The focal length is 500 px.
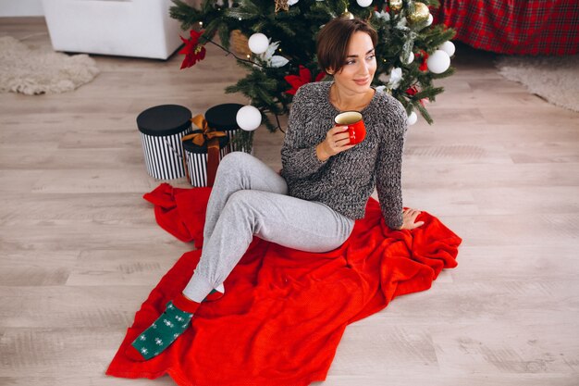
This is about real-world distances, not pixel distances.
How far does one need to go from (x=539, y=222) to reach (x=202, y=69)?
202cm

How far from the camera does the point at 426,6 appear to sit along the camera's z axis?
1.83m

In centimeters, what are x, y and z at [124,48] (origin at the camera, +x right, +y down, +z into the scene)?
(-100, -87, 304)

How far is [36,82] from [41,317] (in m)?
1.75

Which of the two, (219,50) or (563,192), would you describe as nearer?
(563,192)

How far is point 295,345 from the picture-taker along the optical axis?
1.40 m

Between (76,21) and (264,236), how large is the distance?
226 cm

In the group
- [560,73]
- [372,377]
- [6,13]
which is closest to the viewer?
[372,377]

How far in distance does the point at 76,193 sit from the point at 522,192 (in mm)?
1776

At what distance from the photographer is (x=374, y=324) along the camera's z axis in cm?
147

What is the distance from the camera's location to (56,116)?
101 inches

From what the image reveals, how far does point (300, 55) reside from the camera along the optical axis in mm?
1985

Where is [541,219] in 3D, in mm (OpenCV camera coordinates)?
(925, 98, 1846)

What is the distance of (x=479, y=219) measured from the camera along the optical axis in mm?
1860

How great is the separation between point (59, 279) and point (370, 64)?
118 cm

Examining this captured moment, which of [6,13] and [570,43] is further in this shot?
[6,13]

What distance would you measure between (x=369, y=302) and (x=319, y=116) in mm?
581

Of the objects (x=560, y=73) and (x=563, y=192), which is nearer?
(x=563, y=192)

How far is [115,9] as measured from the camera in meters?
2.89

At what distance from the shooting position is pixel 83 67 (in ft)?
9.68

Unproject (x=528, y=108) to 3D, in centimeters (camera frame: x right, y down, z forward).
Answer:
(121, -42, 254)

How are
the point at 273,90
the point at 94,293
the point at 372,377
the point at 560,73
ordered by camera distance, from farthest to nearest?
the point at 560,73, the point at 273,90, the point at 94,293, the point at 372,377

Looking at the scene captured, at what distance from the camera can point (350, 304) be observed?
4.91 feet
